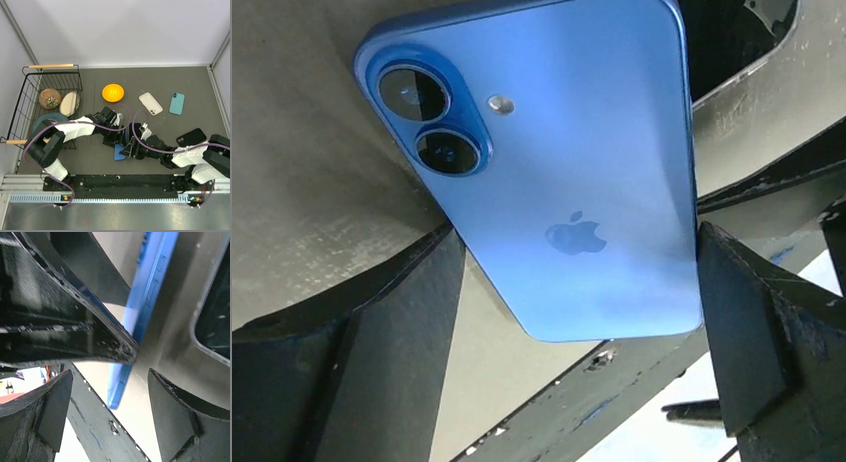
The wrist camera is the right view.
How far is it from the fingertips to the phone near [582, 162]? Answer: approx. 3.9 cm
